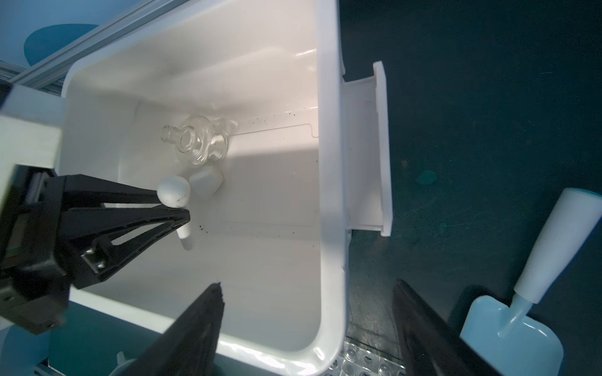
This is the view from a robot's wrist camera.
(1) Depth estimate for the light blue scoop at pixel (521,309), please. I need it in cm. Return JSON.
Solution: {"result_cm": 19.9}
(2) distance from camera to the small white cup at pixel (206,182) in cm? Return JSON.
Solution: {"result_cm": 32.8}
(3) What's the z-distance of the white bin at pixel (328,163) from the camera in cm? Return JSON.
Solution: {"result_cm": 11.4}
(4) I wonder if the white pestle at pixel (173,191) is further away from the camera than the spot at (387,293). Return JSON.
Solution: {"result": false}
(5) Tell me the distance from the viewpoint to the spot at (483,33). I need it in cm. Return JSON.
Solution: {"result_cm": 23.4}
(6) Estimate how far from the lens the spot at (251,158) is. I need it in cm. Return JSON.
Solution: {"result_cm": 34.3}
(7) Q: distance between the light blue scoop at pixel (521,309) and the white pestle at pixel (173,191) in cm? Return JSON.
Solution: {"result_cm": 33.5}
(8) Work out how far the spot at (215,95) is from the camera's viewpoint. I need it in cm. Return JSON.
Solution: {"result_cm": 27.5}
